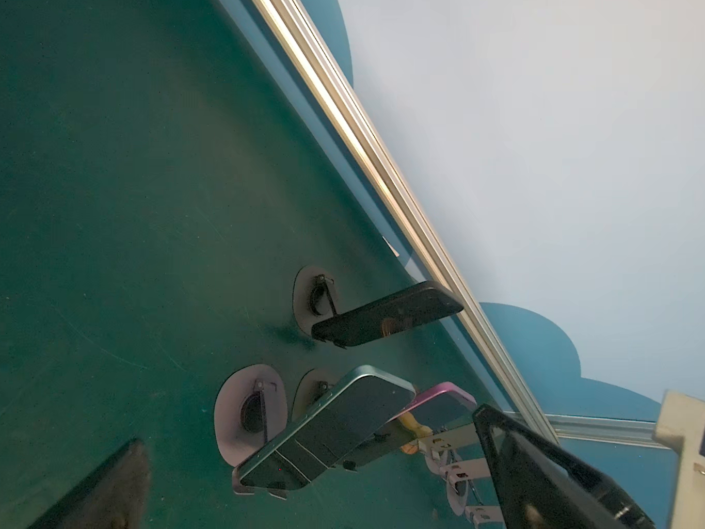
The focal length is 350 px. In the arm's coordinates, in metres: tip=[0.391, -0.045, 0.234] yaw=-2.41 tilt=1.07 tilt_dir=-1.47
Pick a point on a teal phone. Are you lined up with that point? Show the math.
Teal phone: pixel (329, 430)
Where the gripper would land, going straight down: (77, 410)
Error right in the image ≈ 0.134 m
Error up in the image ≈ -0.015 m
Image right, in the arm's axes = (cos(yaw), sin(yaw)) = (cos(-2.41), sin(-2.41)) = (-0.744, -0.668)
Image up, in the arm's axes = (-sin(yaw), cos(yaw)) = (0.668, -0.744)
Move = error right × image right + error up × image up = 0.134 × (-0.744, -0.668) + (-0.015) × (0.668, -0.744) = (-0.110, -0.078) m
Target = tip + move = (0.391, -0.045) + (-0.110, -0.078) = (0.281, -0.123) m
Length of the move = √((-0.110)² + (-0.078)²) = 0.135 m
Lined up (within 0.02 m)? 0.135 ≥ 0.02, so no
